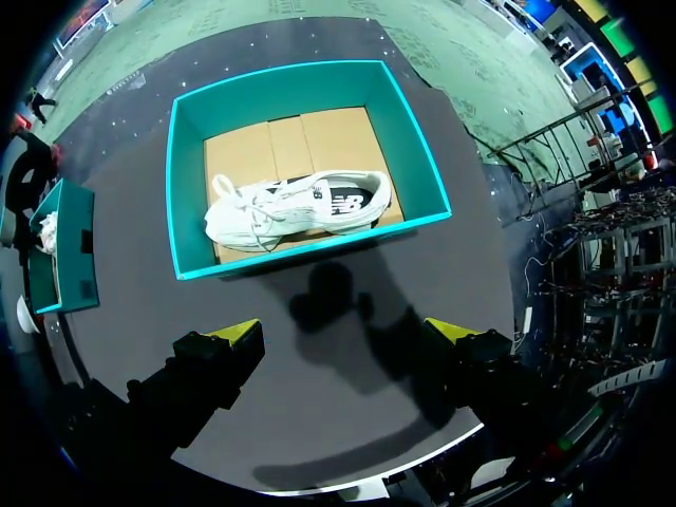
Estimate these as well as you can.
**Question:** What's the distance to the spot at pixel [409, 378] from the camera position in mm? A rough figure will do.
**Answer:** That's 384 mm.

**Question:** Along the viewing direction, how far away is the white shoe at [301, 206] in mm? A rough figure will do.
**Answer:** Approximately 277 mm.

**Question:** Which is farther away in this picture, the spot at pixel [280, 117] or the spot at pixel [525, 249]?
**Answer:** My answer is the spot at pixel [525, 249].

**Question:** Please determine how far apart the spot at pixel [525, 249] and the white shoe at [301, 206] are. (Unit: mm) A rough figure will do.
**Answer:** I'd say 1952 mm.

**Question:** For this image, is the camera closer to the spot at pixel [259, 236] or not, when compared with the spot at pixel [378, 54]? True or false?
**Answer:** true

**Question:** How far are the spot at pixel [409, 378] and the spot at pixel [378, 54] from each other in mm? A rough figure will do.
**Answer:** About 2209 mm apart.

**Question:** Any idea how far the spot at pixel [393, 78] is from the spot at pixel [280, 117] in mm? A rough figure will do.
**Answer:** It comes to 234 mm.

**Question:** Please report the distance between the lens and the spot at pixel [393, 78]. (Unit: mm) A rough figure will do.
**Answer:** The camera is 296 mm from the spot at pixel [393, 78].

